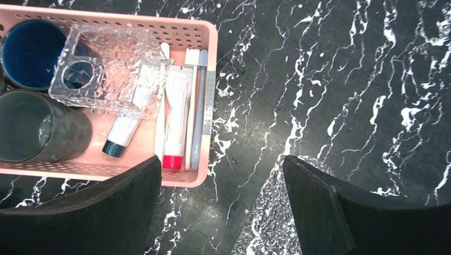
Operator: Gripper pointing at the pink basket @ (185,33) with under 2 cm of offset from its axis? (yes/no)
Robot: No
